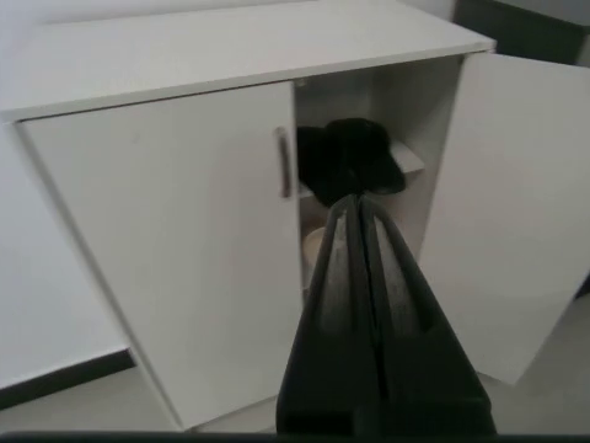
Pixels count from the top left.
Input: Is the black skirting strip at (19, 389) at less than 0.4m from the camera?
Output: No.
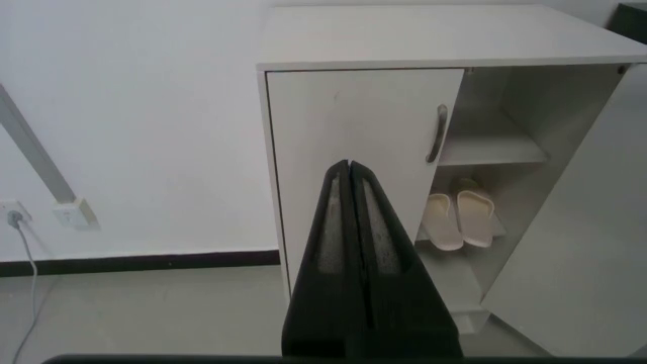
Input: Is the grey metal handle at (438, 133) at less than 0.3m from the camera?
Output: No.
